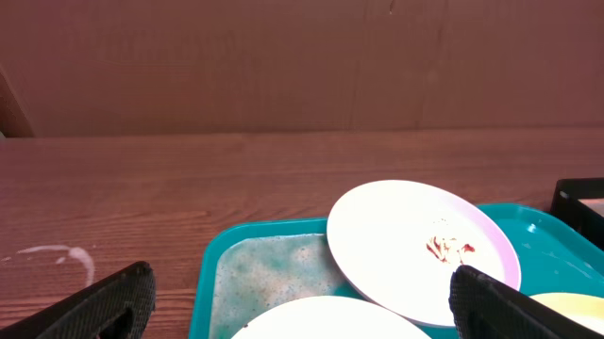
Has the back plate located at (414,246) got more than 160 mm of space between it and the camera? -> yes
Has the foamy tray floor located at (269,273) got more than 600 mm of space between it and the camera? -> no
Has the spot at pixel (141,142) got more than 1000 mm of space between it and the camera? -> no
